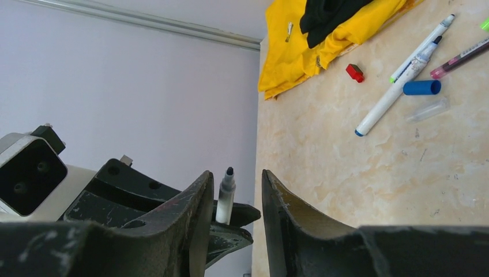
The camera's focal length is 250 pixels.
**Along the approach axis only, how far from the fingertips to the blue cap at (418,88)? In inches, please. Format: JSON**
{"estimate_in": 4.9}

**Would the hand remain short of the pen at (443,25) following a 14 inches forward move along its axis? Format: JSON**
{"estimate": false}

**Compared with the jaws, is the blue cap at (418,88) on the left or the right? Format: JSON**
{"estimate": "right"}

